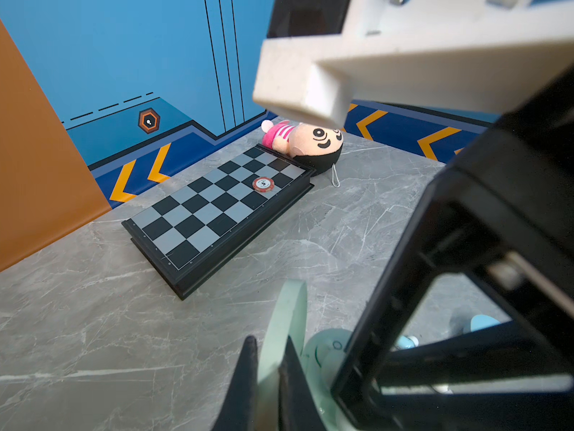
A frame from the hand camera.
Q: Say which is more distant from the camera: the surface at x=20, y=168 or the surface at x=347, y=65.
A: the surface at x=20, y=168
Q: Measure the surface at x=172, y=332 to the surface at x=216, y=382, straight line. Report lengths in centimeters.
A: 8.1 cm
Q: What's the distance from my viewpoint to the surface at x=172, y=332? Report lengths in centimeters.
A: 29.2 cm
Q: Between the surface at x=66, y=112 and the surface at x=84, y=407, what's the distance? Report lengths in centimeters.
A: 38.6 cm
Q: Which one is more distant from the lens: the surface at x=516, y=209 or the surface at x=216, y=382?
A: the surface at x=216, y=382
